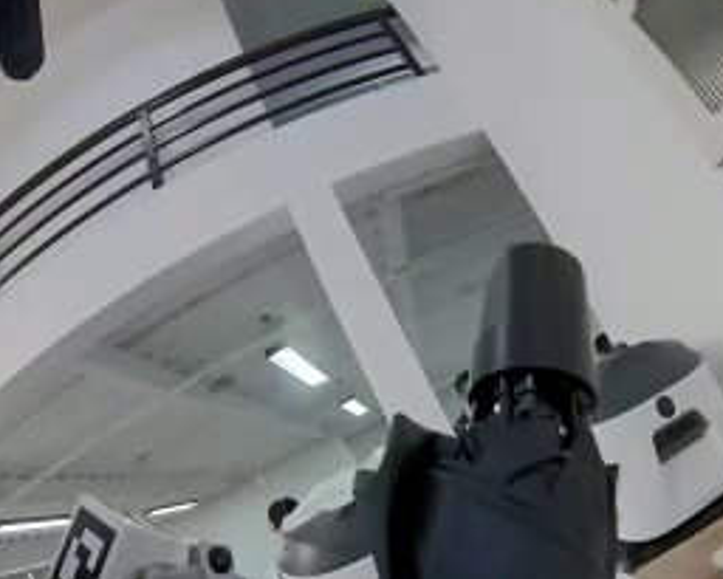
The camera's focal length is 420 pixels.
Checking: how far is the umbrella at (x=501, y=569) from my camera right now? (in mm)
Around 76 mm.
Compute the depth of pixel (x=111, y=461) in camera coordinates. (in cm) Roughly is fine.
About 406 cm from the camera.
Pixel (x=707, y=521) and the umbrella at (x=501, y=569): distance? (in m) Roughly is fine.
They're about 1.02 m apart.
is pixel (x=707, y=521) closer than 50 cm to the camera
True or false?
false
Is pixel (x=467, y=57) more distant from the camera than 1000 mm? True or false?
true
